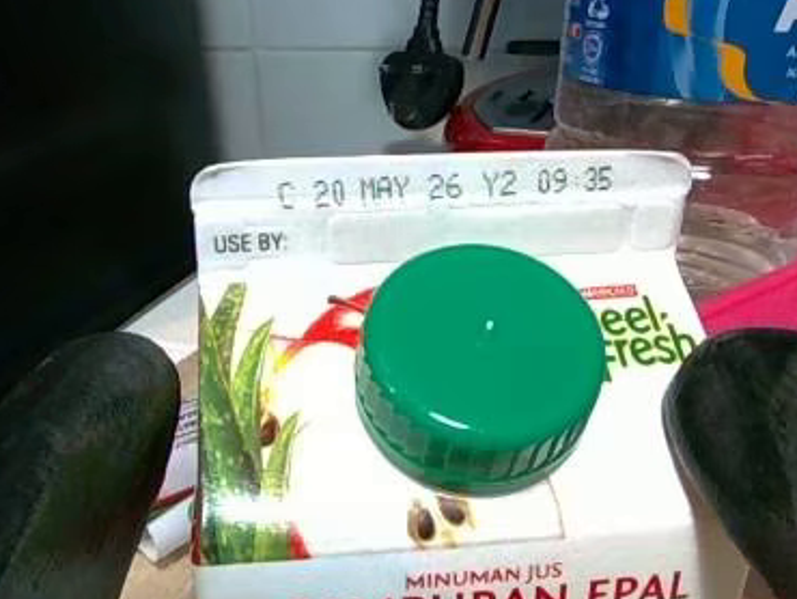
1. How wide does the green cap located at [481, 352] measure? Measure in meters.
0.026 meters or so.
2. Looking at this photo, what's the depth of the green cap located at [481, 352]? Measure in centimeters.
Around 9.2 centimeters.
